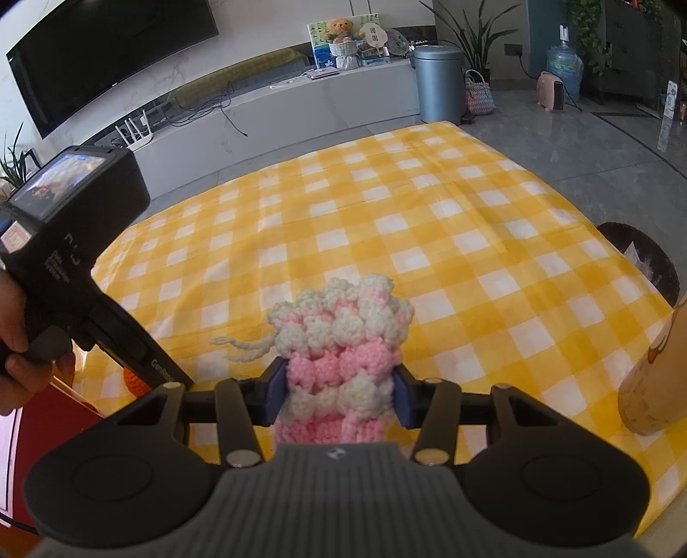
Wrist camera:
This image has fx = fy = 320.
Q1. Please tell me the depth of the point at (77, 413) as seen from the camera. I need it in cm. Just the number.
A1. 15.0

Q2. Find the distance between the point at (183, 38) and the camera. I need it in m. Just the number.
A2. 1.052

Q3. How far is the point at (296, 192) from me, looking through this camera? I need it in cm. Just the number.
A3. 39.7

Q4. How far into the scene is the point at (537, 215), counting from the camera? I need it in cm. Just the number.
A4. 29.6

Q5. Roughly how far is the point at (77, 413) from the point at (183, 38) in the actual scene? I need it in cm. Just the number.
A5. 167.5

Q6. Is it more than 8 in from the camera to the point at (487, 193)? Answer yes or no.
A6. Yes.

